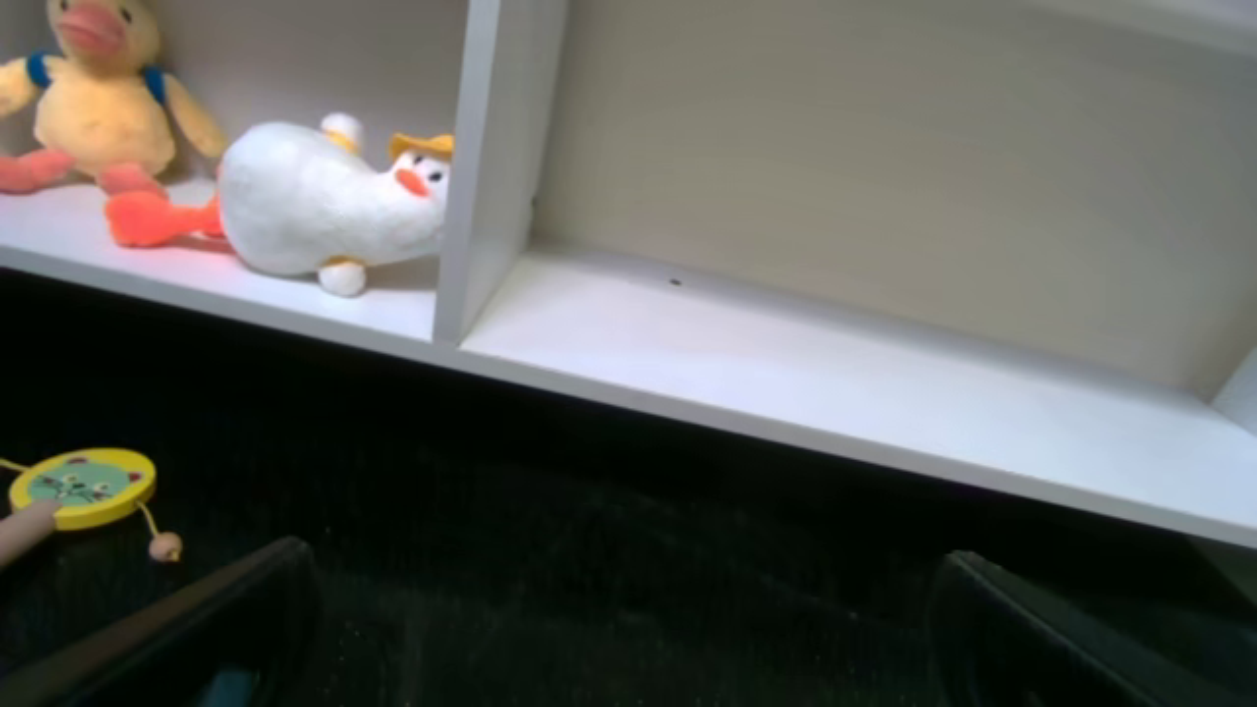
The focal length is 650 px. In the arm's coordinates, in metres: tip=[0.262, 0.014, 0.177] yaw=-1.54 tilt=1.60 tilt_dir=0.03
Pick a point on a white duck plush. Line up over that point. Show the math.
White duck plush: pixel (317, 215)
Going straight down, the gripper lands: below the image
Offset right in the image ≈ -0.149 m
Offset up in the image ≈ 0.232 m
Image right, in the arm's axes = (cos(yaw), sin(yaw)) = (cos(-1.54), sin(-1.54)) = (0.031, -1.000)
Image up, in the arm's axes = (-sin(yaw), cos(yaw)) = (1.000, 0.031)
Move = offset right × image right + offset up × image up = -0.149 × (0.031, -1.000) + 0.232 × (1.000, 0.031) = (0.227, 0.156) m
New position = tip + move = (0.262, 0.014) + (0.227, 0.156) = (0.489, 0.170) m
Distance to move = √(0.227² + 0.156²) = 0.275 m
Lined up to begin with (within 0.02 m)? 0.275 ≥ 0.02, so no
